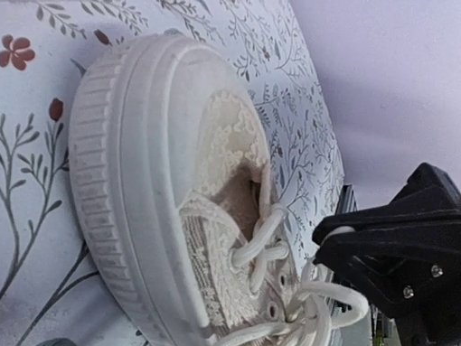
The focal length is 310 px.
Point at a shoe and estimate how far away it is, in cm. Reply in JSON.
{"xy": [180, 211], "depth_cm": 9.3}
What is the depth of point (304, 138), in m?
0.370
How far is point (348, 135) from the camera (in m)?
0.591
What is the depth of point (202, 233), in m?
0.096
